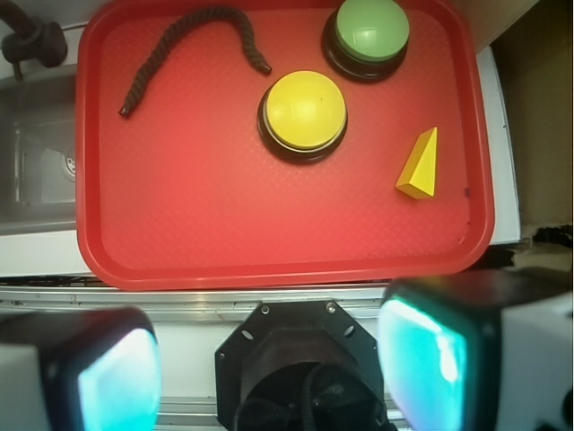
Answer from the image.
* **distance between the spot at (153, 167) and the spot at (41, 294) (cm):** 18.6
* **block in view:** Yes.
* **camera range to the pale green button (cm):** 26.6
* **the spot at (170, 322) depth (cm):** 29.3
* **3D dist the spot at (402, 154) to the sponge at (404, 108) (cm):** No sponge in this image.
